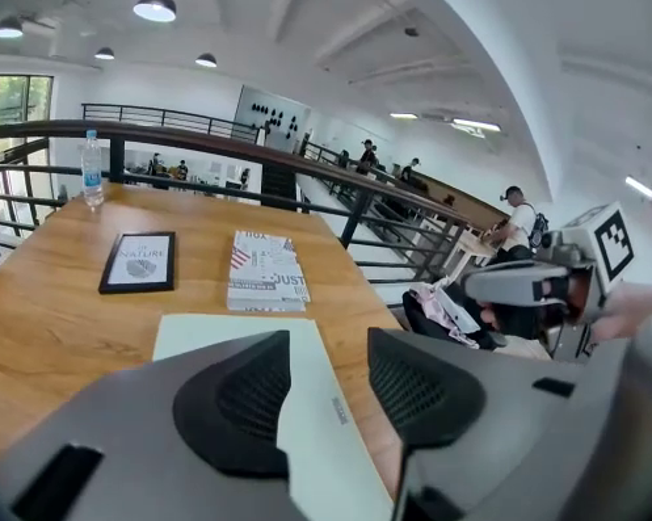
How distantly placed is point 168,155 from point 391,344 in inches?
257.99

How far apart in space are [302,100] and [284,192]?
311.2cm

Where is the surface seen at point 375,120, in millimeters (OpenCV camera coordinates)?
(1781, -4955, 5836)

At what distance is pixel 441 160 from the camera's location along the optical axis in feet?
15.829

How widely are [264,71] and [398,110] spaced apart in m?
4.318

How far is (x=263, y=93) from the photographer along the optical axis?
469.7 cm

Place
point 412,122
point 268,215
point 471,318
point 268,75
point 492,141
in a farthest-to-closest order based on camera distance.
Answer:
point 412,122
point 268,75
point 492,141
point 471,318
point 268,215

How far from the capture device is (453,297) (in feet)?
3.895

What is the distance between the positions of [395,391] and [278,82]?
671.1 cm

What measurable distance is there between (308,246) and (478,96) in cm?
507.7

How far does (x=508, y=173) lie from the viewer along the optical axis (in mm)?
3448

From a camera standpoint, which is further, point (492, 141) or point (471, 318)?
point (492, 141)

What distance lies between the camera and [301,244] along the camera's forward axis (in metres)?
0.674

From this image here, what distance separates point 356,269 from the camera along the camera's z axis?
0.671 m

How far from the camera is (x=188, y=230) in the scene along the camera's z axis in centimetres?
50.3

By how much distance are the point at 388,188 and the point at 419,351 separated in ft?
3.966

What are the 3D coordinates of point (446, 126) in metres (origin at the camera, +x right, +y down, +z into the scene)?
(3.561, -3.837, 4.420)

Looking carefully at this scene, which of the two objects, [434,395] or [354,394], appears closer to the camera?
[434,395]

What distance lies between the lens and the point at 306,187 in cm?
488.7

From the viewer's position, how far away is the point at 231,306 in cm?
37.4

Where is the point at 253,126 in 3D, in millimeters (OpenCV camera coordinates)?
(-2260, -4072, 5054)

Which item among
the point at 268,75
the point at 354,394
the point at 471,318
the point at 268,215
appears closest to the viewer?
the point at 354,394

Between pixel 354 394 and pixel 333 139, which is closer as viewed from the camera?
pixel 354 394
